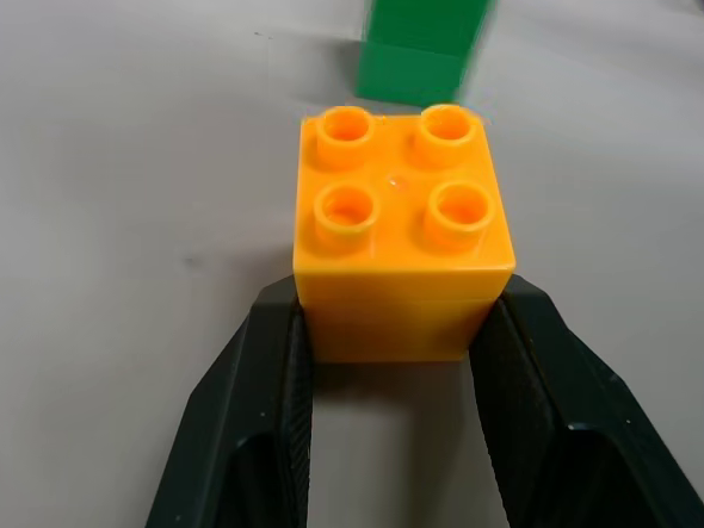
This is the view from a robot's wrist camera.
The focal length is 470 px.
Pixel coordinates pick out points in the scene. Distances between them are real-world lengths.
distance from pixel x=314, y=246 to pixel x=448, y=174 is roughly 0.026 m
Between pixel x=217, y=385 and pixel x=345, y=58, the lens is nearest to pixel x=217, y=385.
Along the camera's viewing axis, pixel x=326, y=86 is 0.148 m out.
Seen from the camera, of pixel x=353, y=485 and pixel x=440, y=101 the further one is pixel x=440, y=101.
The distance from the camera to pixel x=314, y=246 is 0.072 m.
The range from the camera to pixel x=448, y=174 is 0.079 m.
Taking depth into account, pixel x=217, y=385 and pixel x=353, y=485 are 0.033 m apart.
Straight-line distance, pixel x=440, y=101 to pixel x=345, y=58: 0.038 m.
